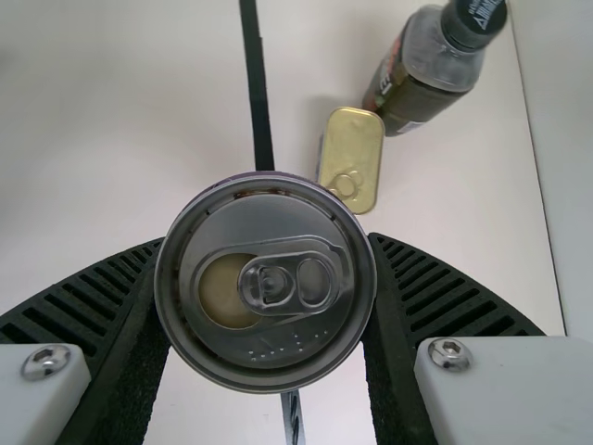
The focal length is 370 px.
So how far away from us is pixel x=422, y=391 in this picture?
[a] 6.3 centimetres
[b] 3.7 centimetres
a
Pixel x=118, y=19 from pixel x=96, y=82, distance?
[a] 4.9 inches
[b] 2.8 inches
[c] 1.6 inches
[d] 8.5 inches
b
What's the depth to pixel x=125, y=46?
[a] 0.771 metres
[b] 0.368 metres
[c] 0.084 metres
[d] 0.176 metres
b
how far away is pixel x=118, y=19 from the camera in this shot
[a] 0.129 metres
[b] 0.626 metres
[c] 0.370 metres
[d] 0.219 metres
c
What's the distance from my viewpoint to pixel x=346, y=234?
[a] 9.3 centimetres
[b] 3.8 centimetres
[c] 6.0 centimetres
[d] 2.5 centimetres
a
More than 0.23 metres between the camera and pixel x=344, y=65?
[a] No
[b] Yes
b
